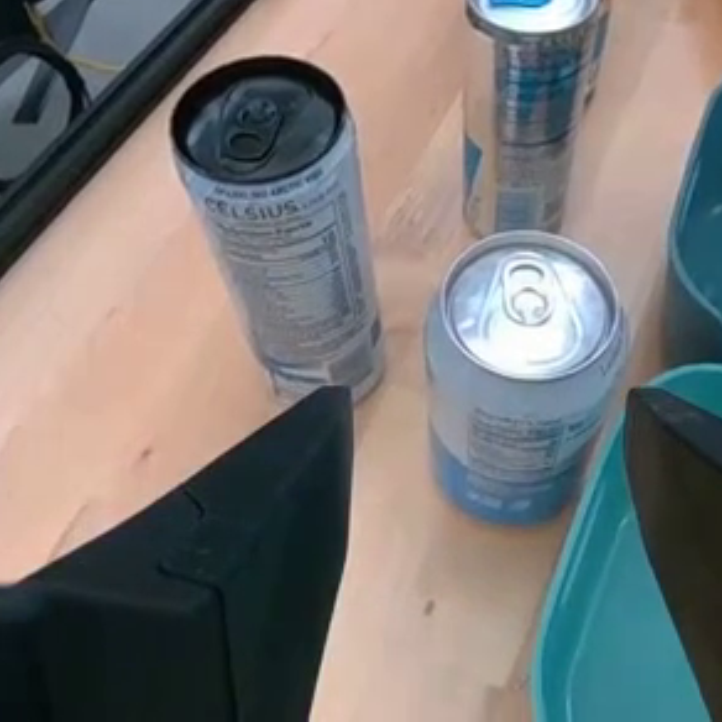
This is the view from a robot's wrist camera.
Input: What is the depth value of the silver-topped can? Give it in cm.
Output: About 23.6cm
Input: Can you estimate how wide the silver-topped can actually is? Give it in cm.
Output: About 6.1cm
